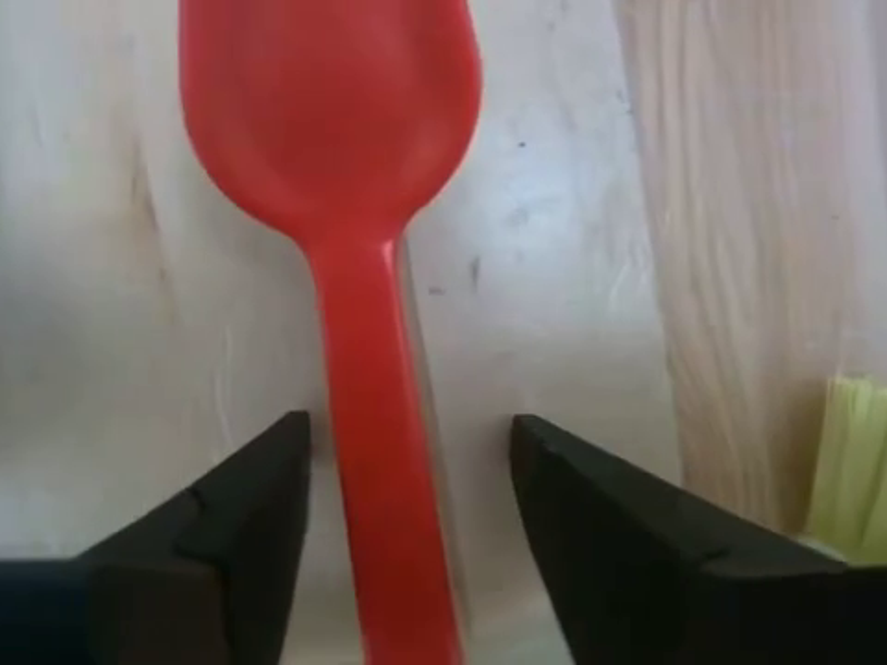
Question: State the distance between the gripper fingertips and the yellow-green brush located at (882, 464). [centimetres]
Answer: 7.8

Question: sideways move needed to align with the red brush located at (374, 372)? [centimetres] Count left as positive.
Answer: +0.8

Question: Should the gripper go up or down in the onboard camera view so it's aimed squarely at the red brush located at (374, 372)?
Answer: up

